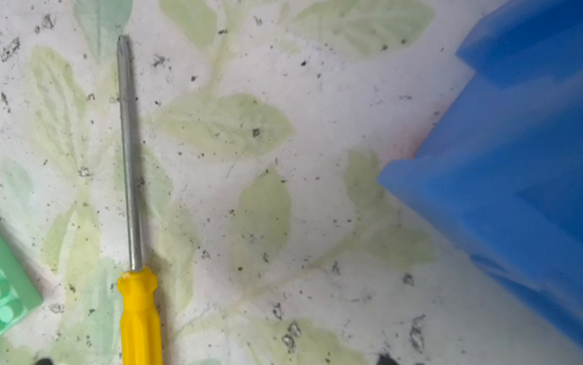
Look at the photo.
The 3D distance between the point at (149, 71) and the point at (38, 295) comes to 109 mm.
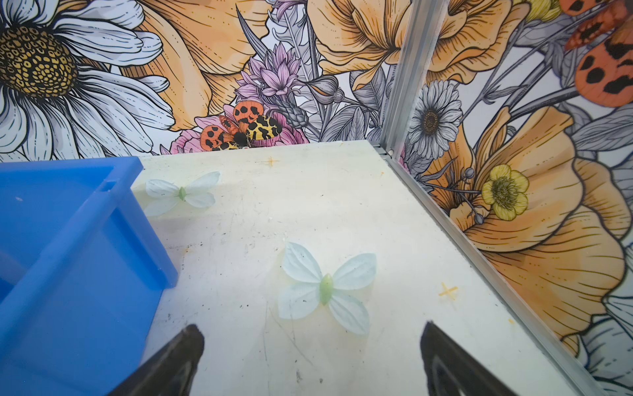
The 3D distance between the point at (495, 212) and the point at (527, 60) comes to 166 mm.
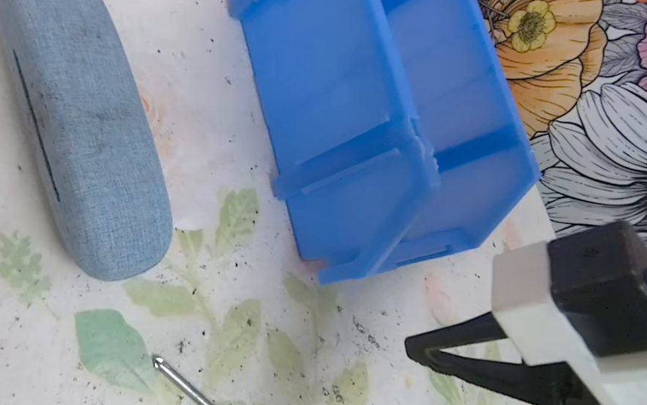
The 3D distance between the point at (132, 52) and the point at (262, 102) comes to 108 mm.
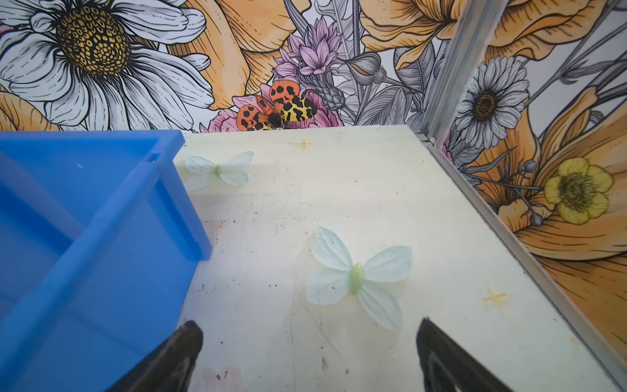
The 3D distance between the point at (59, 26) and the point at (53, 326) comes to 437 mm.
